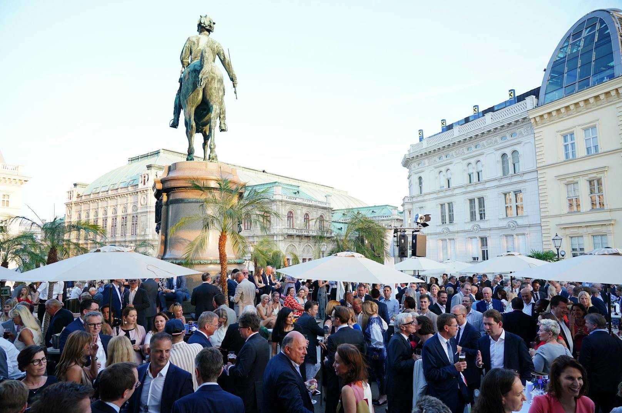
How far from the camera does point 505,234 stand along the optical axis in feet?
120

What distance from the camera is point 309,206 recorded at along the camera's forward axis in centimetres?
7112

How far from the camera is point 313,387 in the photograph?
4309 millimetres

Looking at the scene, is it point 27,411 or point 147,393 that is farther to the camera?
point 147,393

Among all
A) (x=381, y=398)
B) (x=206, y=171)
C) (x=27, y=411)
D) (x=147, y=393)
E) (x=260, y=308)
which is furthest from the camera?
(x=206, y=171)

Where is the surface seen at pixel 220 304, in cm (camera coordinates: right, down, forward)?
(-169, 185, 808)

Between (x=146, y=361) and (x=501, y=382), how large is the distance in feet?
14.2

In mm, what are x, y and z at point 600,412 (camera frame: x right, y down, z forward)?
(4322, 3086, 6430)

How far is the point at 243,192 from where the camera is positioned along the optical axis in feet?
45.8

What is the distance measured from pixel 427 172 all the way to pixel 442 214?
15.9 ft

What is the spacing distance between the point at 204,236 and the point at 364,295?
4891 millimetres

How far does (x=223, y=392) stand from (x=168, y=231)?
10064 millimetres

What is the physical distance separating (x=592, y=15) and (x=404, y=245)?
27197mm

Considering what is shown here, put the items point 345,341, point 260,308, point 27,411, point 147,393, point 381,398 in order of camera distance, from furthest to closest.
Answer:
point 260,308 → point 381,398 → point 345,341 → point 147,393 → point 27,411

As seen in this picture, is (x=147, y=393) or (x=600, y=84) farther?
(x=600, y=84)

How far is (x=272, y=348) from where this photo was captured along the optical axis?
250 inches

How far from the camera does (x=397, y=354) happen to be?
5418 millimetres

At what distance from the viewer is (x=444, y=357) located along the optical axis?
4848mm

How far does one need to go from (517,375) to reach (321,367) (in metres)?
4.31

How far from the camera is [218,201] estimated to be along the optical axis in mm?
12766

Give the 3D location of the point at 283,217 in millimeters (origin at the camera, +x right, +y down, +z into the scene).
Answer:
(-4215, 1657, 65000)

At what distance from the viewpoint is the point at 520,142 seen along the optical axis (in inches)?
1415

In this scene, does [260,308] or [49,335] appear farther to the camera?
[260,308]
